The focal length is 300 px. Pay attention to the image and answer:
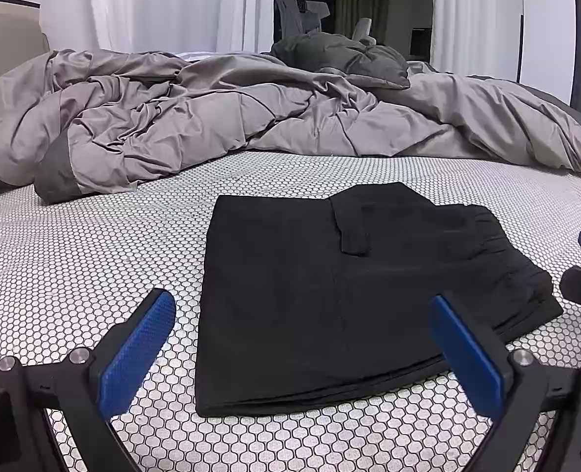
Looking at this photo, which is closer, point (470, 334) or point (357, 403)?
point (470, 334)

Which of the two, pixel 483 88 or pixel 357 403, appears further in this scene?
pixel 483 88

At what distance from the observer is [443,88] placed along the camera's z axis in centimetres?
65.2

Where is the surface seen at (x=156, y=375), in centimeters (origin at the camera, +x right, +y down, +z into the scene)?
(-11.1, 11.8, 21.8)

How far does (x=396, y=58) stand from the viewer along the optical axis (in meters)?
0.78

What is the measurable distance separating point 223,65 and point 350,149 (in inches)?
16.95

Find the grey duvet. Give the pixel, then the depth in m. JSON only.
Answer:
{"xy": [221, 116], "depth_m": 0.689}

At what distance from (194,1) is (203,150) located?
5.170ft

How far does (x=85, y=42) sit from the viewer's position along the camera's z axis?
1.42 m

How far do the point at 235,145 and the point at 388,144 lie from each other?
0.36 meters

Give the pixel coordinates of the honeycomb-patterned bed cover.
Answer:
(39, 269)

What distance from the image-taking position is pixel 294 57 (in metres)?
0.84

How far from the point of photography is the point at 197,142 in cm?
66.0

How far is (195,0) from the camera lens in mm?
1451

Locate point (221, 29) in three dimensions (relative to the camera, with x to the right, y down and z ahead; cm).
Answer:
(-46.0, -132.0, 161.2)

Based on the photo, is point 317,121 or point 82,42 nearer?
point 317,121

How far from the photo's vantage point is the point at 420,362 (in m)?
0.21

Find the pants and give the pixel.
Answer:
(349, 294)

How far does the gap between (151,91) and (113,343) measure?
88.1 cm

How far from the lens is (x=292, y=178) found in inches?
23.04
